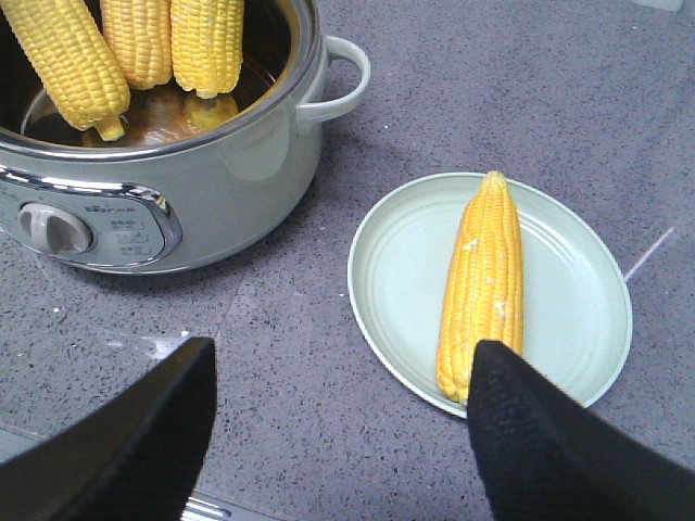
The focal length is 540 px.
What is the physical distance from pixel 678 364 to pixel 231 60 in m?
0.386

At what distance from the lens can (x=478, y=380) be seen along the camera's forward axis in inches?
4.46

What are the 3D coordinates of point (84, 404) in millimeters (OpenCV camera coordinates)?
(-165, 99, 340)

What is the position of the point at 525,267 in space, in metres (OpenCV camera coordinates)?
(0.134, 0.017, 0.409)

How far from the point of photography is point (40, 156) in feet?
0.900

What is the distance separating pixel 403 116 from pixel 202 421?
0.434 m

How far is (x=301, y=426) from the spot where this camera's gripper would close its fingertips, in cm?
23.9

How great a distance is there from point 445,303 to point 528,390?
269 millimetres

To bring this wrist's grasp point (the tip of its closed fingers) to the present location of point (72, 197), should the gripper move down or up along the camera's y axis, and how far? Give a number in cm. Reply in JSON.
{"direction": "up", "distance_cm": 5.6}

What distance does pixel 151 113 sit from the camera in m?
0.421

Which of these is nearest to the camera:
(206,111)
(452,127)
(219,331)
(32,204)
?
(32,204)

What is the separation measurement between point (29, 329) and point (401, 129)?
336mm

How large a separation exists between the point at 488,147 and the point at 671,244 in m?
0.170

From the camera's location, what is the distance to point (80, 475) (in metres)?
0.067

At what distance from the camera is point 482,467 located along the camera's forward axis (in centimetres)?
11.1

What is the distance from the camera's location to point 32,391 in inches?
13.43

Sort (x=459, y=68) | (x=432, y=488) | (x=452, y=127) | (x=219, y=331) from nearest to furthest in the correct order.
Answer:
(x=432, y=488) < (x=219, y=331) < (x=452, y=127) < (x=459, y=68)

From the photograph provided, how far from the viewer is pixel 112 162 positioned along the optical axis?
0.278 m

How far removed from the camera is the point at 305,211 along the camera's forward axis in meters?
0.435

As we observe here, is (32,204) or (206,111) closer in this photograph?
(32,204)

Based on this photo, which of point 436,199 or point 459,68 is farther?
point 459,68

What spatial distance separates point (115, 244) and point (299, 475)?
0.577ft

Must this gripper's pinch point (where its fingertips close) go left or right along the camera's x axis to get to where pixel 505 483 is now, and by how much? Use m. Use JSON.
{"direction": "right", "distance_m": 0.029}

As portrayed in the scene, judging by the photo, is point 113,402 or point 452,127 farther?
point 452,127

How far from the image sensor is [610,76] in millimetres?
561

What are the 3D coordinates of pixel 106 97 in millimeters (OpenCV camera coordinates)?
(-160, -99, 361)

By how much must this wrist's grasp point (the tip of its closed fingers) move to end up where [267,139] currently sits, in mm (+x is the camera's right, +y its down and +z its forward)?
(-47, -93, 197)
